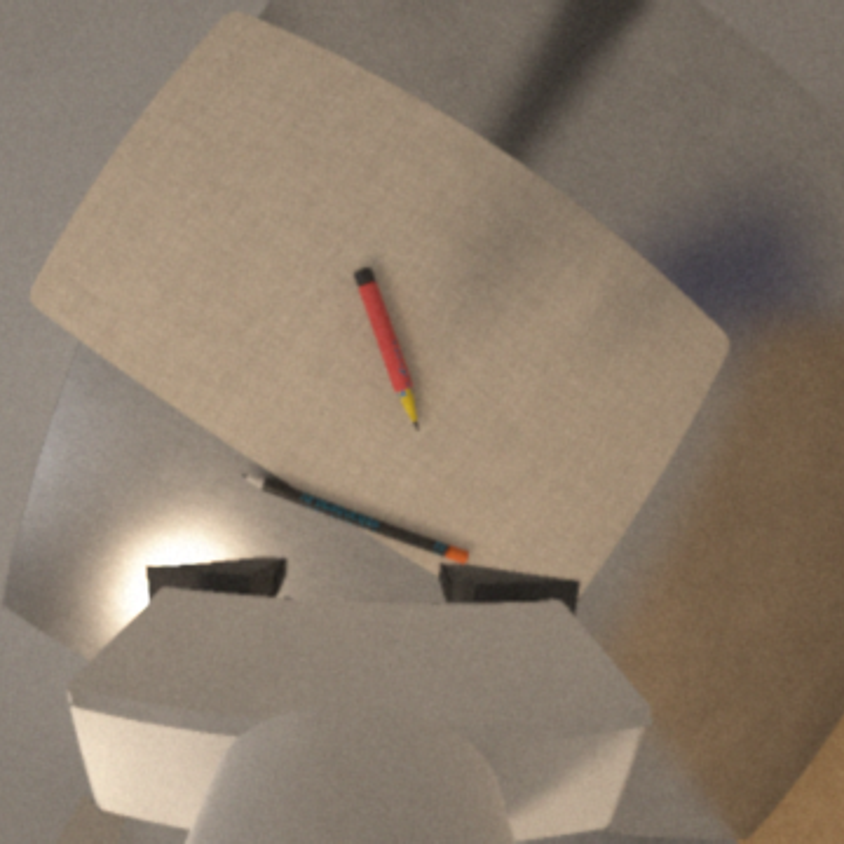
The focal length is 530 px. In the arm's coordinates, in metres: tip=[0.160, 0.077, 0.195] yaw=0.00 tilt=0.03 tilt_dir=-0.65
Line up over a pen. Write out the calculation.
Pen: at (359, 519)
Going straight down, the gripper lands at: (360, 496)
Error right in the picture ≈ 0.000 m
Error up in the picture ≈ -0.010 m
Picture right, in the arm's axes = (cos(yaw), sin(yaw)) = (cos(0.00), sin(0.00)) = (1.000, 0.000)
Picture up, in the arm's axes = (-sin(yaw), cos(yaw)) = (0.000, 1.000)
Move = error right × picture right + error up × picture up = 0.000 × (1.000, 0.000) + (-0.010) × (0.000, 1.000) = (0.000, -0.010) m
New position = tip + move = (0.160, 0.077) + (0.000, -0.010) = (0.160, 0.067) m
Distance to move = √(0.000² + (-0.010)²) = 0.010 m
Lined up before moving (within 0.02 m)? 0.010 < 0.02, so yes
